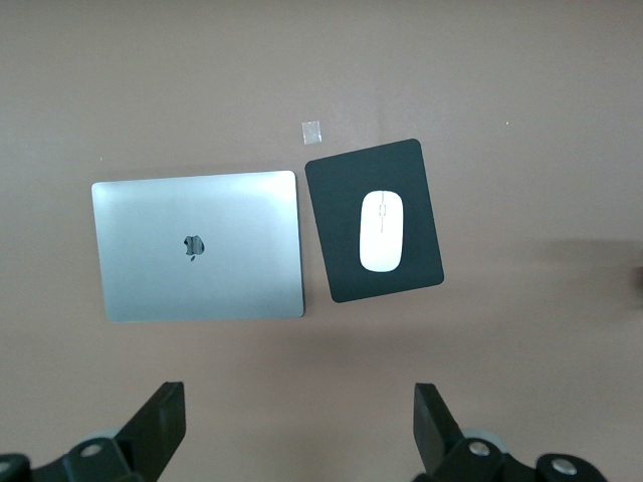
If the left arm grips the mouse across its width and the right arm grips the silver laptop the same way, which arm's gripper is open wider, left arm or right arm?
right arm
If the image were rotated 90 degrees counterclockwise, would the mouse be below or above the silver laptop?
above
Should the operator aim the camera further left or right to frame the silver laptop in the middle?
left
